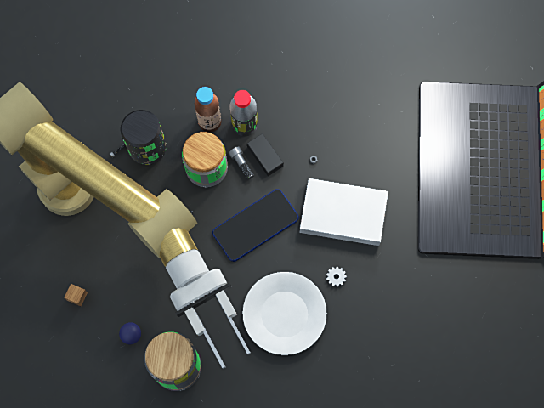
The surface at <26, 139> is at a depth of 5.4 feet.
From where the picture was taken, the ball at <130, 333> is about 6.0 feet away.
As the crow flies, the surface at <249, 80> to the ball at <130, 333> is 1.8 feet.
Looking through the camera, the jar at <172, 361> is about 5.6 feet away.
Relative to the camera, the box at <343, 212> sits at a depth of 6.2 feet.
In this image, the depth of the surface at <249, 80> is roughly 6.6 feet.
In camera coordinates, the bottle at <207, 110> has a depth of 6.2 feet.
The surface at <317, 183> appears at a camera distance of 6.3 feet.
